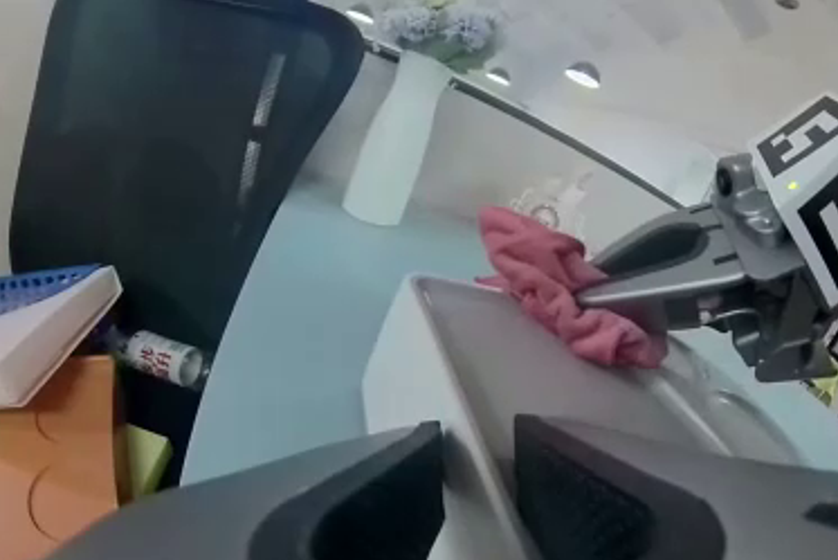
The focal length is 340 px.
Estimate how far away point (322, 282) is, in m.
0.29
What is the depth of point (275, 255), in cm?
29.6
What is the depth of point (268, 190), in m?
0.39
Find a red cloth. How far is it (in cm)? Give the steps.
Position in the image: (540, 264)
Edges: (479, 224), (661, 360)
Size in the image = √((661 − 479)² + (360 − 224)²) = 227 px
Real size ≈ 14.9 cm
Depth = focal length × real size ÷ size in the image = 340 × 14.9 ÷ 227 = 22.3 cm
